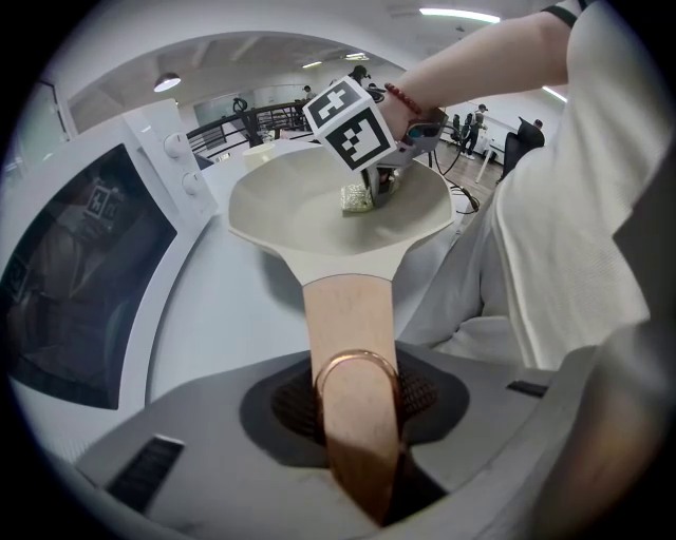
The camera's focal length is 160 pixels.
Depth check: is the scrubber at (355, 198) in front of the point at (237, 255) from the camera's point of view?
No
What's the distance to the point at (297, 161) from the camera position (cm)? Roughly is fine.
27 cm
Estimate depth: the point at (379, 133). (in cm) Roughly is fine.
13 cm
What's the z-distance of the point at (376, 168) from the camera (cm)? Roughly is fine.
19 cm
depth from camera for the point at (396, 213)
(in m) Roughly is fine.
0.25 m
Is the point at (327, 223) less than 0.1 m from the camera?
No
